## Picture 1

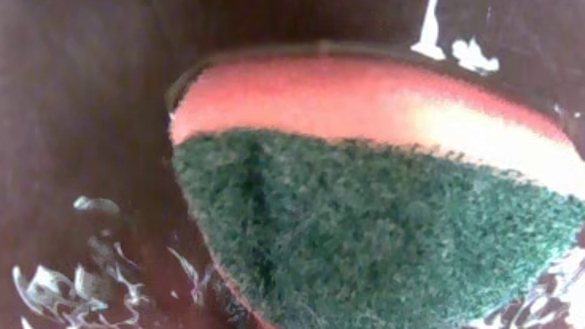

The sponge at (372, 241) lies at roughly 68 millimeters from the camera.
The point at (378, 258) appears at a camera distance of 69 millimeters.
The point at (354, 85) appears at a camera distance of 71 millimeters.
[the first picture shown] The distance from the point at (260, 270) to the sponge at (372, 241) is 16 millimeters.
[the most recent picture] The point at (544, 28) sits 74 millimeters from the camera.
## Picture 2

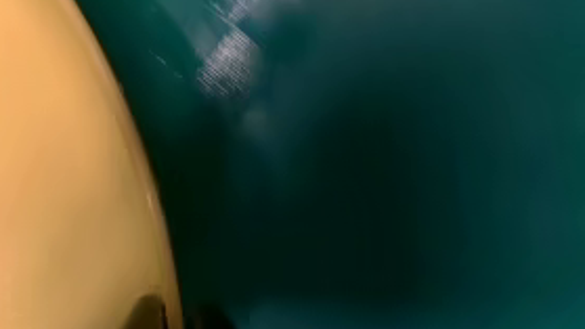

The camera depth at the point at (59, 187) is 116 millimeters.
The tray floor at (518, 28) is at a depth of 118 millimeters.
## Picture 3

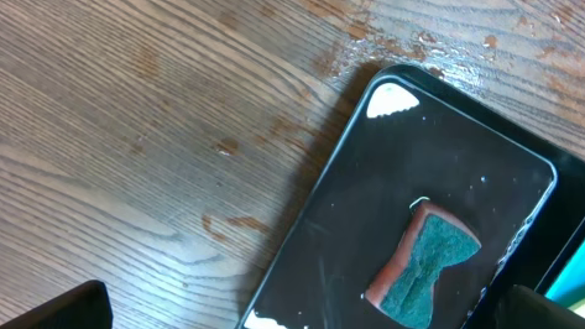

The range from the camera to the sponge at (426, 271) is 329 millimeters.
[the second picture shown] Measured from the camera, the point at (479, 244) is 123 millimeters away.
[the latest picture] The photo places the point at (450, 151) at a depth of 311 millimeters.
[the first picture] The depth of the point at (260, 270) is 71 millimeters.
